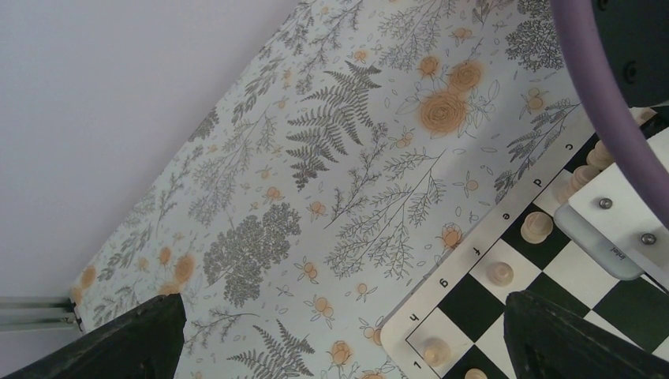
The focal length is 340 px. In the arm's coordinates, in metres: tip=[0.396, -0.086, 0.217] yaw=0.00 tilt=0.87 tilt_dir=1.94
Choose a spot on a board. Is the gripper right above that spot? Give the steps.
Board: pixel (451, 311)
Spot straight below the gripper: (445, 313)
Gap right in the picture: about 0.004 m
Gap up in the picture: about 0.002 m
Picture right, in the arm's axes = (cos(yaw), sin(yaw)) = (cos(0.00), sin(0.00)) = (1.000, 0.000)
Picture up, in the arm's axes = (-sin(yaw), cos(yaw)) = (0.000, 1.000)
Move = gap right * picture right + gap up * picture up = 0.004 * (1.000, 0.000) + 0.002 * (0.000, 1.000) = (0.004, 0.002) m
New position = tip + move = (0.396, -0.086) + (0.004, 0.002) = (0.400, -0.084) m
Length of the move = sqrt(0.004^2 + 0.002^2) = 0.004 m
Lined up (within 0.02 m)? 0.004 < 0.02, so yes
